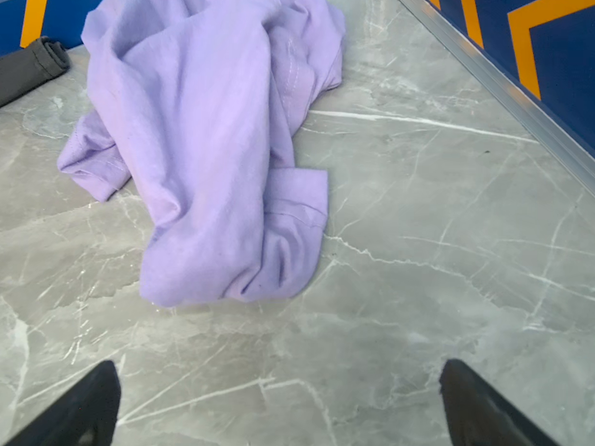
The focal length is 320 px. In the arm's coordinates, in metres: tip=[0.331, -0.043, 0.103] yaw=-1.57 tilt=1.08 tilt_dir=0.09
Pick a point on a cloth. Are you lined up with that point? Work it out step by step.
Cloth: at (215, 50)
Spot straight below the gripper: (308, 400)
Error right in the picture ≈ -0.051 m
Error up in the picture ≈ 0.209 m
Picture right, in the arm's axes = (cos(yaw), sin(yaw)) = (cos(-1.57), sin(-1.57)) = (0.001, -1.000)
Picture up, in the arm's axes = (-sin(yaw), cos(yaw)) = (1.000, 0.001)
Move = error right × picture right + error up × picture up = -0.051 × (0.001, -1.000) + 0.209 × (1.000, 0.001) = (0.209, 0.051) m
New position = tip + move = (0.331, -0.043) + (0.209, 0.051) = (0.540, 0.008) m
Length of the move = √(0.209² + 0.051²) = 0.215 m
Lined up (within 0.02 m)? 0.215 ≥ 0.02, so no
